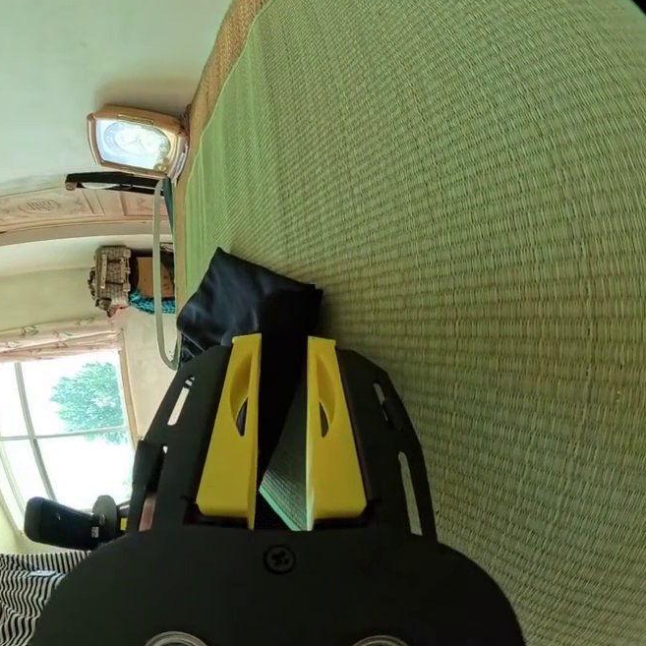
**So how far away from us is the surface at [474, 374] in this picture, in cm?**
12.2

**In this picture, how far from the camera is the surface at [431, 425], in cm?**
14.1

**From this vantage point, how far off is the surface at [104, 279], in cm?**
181.2

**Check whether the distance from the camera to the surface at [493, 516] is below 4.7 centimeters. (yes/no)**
No.

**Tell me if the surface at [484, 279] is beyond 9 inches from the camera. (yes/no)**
No.

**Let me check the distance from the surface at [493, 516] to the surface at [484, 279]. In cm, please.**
11.5

